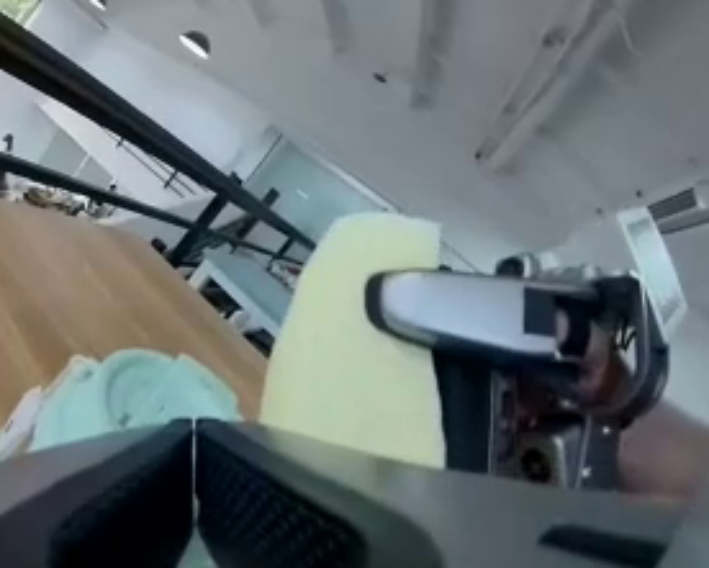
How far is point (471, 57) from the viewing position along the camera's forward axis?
13.002ft

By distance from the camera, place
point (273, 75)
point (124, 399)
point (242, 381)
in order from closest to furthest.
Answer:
point (124, 399), point (242, 381), point (273, 75)

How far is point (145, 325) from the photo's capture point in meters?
0.535

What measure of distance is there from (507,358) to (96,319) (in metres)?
0.476

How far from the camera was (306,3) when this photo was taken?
4478 mm

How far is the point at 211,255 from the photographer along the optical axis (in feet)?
4.651

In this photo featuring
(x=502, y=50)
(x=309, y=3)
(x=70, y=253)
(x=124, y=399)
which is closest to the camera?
(x=124, y=399)

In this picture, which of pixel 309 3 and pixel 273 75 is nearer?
pixel 309 3

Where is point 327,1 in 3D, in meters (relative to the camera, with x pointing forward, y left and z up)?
(4.232, 0.068, 3.459)

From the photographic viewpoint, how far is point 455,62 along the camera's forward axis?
4.217m

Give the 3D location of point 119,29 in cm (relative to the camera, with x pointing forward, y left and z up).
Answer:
(504.8, 376.3, 456.0)

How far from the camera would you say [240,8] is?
5049 millimetres

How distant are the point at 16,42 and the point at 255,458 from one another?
66.9 cm

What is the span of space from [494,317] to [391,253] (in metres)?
0.046

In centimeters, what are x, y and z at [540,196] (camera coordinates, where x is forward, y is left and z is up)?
(548.1, -257.2, 109.9)

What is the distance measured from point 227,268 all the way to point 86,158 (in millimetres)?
5279

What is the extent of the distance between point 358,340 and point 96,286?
20.30 inches

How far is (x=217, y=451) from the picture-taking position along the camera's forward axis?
0.305 feet

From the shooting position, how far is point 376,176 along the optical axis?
5708 millimetres

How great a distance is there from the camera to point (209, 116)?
221.12 inches

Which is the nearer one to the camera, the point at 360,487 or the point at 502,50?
the point at 360,487

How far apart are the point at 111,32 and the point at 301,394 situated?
768.2 centimetres
